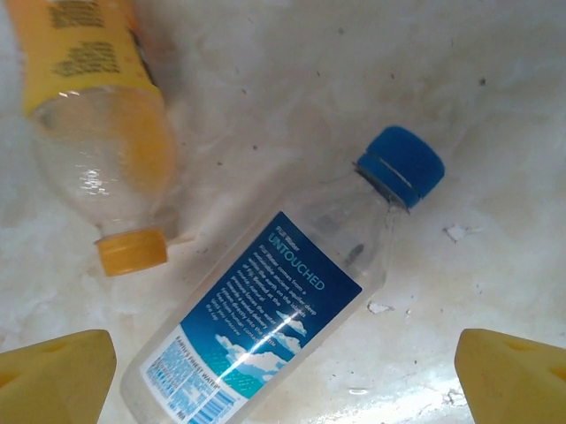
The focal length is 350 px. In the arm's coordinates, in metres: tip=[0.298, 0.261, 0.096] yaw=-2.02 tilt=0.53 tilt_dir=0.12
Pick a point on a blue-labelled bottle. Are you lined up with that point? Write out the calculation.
Blue-labelled bottle: pixel (292, 280)
Going straight down, the gripper lands at: (310, 316)
Error right in the image ≈ -0.006 m
Error up in the image ≈ 0.013 m
Image right, in the arm's axes = (cos(yaw), sin(yaw)) = (cos(-2.02), sin(-2.02)) = (-0.434, -0.901)
Image up, in the arm's axes = (-sin(yaw), cos(yaw)) = (0.901, -0.434)
Move = error right × image right + error up × image up = -0.006 × (-0.434, -0.901) + 0.013 × (0.901, -0.434) = (0.014, 0.000) m
Target = tip + move = (0.298, 0.261) + (0.014, 0.000) = (0.312, 0.261) m
Distance to move = √(0.014² + 0.000²) = 0.014 m
Lined up (within 0.02 m)? 0.014 < 0.02, so yes
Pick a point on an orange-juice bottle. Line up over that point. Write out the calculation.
Orange-juice bottle: pixel (95, 108)
Going straight down, the gripper lands at: (310, 316)
Error right in the image ≈ -0.095 m
Error up in the image ≈ 0.082 m
Image right, in the arm's axes = (cos(yaw), sin(yaw)) = (cos(-2.02), sin(-2.02)) = (-0.434, -0.901)
Image up, in the arm's axes = (-sin(yaw), cos(yaw)) = (0.901, -0.434)
Move = error right × image right + error up × image up = -0.095 × (-0.434, -0.901) + 0.082 × (0.901, -0.434) = (0.115, 0.050) m
Target = tip + move = (0.298, 0.261) + (0.115, 0.050) = (0.413, 0.311) m
Distance to move = √(0.115² + 0.050²) = 0.125 m
Already lined up (within 0.02 m)? 0.125 ≥ 0.02, so no
